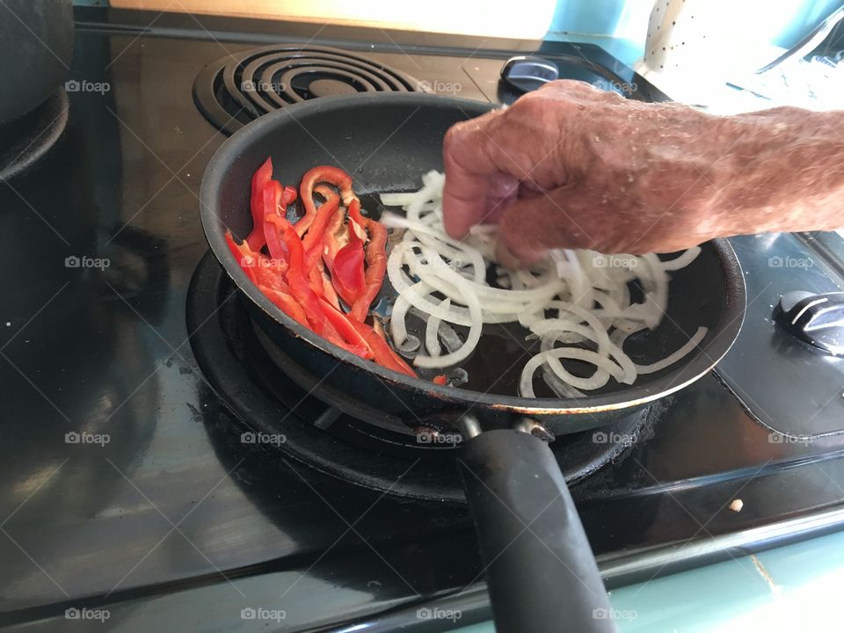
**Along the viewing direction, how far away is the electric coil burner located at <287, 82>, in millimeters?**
529

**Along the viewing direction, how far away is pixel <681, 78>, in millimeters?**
634

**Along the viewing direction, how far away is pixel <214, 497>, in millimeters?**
335

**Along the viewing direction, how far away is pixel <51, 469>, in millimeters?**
330

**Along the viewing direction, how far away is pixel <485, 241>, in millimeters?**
465

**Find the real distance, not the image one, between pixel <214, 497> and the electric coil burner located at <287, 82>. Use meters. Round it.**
0.29

